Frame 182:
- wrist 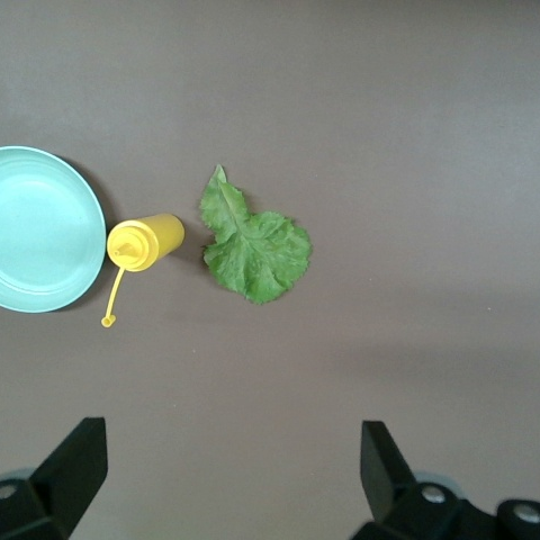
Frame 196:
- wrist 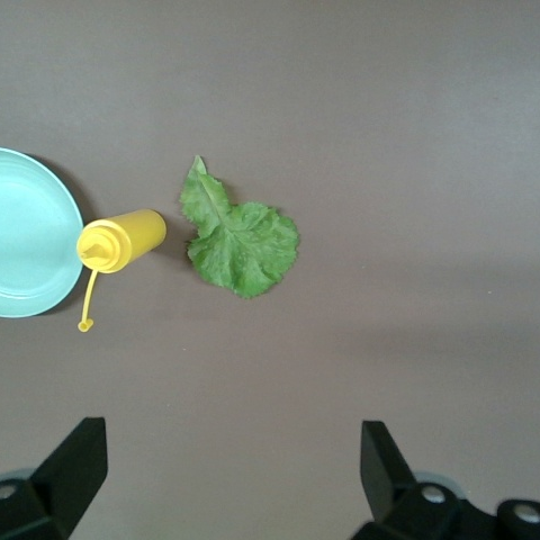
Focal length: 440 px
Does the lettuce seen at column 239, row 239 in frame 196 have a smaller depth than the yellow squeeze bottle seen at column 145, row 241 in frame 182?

No

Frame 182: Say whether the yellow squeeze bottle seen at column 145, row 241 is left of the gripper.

Yes

